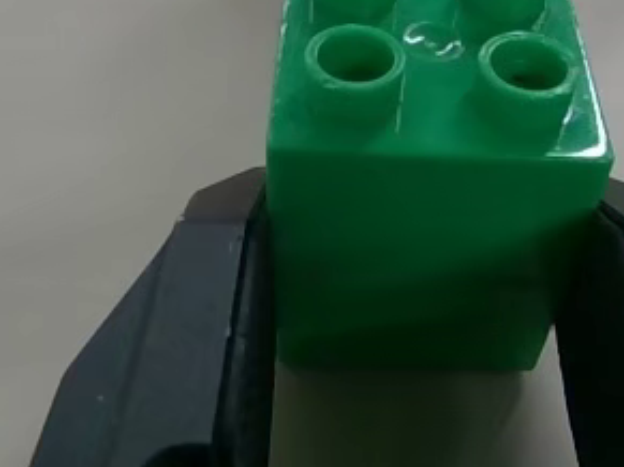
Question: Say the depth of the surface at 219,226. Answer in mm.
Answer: 81 mm.

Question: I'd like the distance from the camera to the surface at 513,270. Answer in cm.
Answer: 9.0 cm.

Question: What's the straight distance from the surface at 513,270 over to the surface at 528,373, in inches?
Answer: 0.5 in.

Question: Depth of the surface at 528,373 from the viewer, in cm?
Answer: 9.6 cm.

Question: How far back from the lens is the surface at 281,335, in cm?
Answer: 9.8 cm.

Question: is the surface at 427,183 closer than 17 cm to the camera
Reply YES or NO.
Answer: YES.

